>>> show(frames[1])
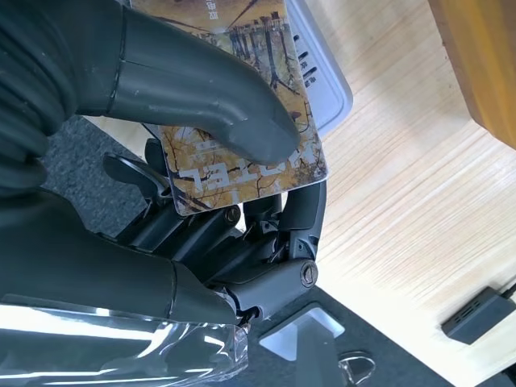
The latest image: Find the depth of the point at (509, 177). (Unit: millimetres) 254
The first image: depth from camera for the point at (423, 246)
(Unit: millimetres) 280
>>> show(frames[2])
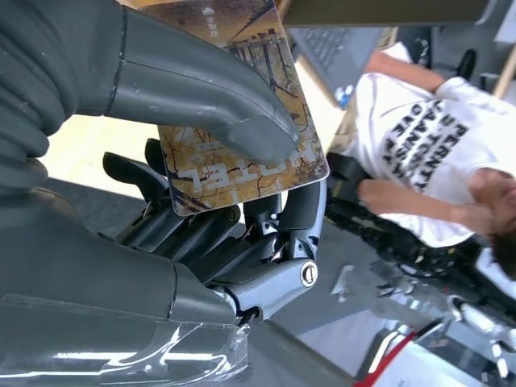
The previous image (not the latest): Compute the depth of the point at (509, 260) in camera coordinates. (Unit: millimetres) 316
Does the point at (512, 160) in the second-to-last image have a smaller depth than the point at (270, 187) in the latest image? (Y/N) N
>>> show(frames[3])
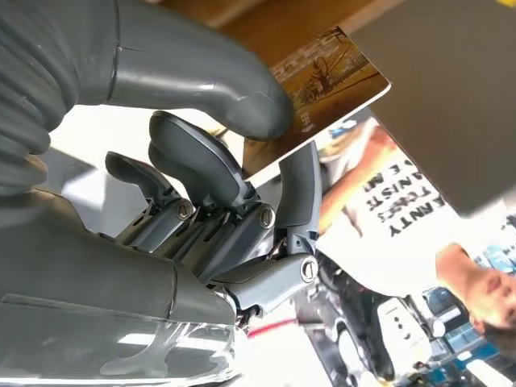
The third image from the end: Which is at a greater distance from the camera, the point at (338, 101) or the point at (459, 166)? point at (459, 166)
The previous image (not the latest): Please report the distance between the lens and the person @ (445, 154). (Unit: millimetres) 975
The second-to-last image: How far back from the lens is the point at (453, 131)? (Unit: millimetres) 967
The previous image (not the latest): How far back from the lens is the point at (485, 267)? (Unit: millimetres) 1689
